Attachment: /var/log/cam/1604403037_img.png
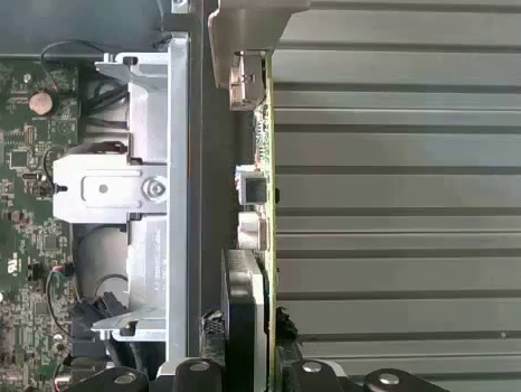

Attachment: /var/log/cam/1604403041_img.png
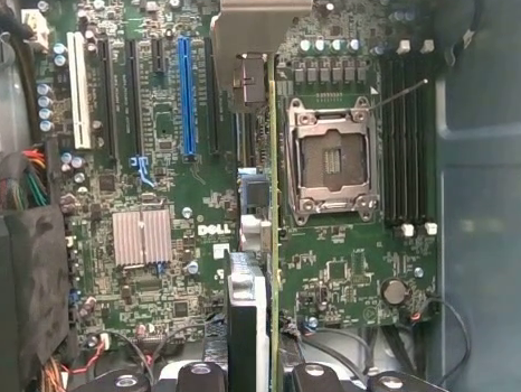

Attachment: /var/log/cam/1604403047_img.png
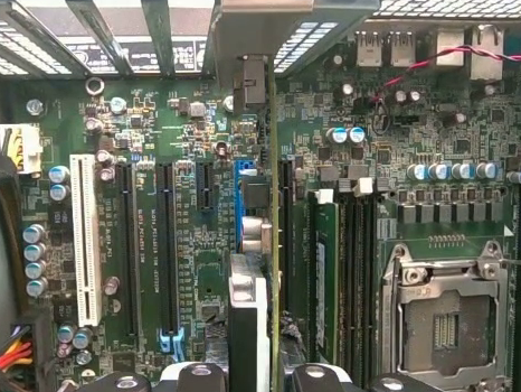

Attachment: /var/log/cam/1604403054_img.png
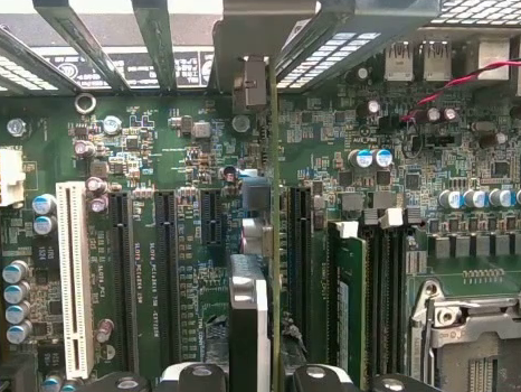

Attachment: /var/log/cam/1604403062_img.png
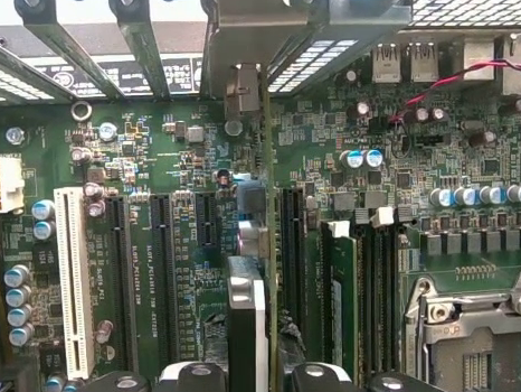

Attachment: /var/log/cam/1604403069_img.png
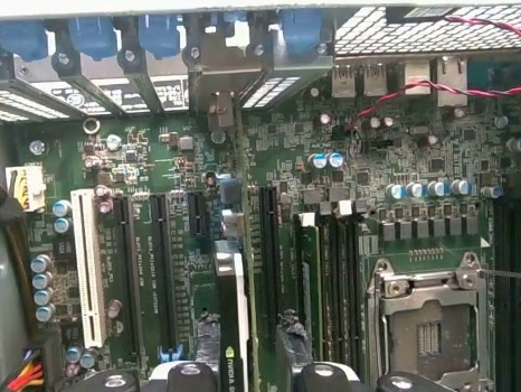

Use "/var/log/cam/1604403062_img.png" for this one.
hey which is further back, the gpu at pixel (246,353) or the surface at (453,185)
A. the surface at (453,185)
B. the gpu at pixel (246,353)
A
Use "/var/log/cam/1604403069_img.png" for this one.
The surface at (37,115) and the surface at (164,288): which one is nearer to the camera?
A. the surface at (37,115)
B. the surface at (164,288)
A
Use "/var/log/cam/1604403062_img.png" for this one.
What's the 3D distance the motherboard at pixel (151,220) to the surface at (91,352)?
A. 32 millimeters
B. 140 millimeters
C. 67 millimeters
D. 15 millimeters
C
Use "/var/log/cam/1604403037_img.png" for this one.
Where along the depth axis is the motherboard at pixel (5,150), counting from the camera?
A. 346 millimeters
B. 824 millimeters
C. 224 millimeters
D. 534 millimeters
A
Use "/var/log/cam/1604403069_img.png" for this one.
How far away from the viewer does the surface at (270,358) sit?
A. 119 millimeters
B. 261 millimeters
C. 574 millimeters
B
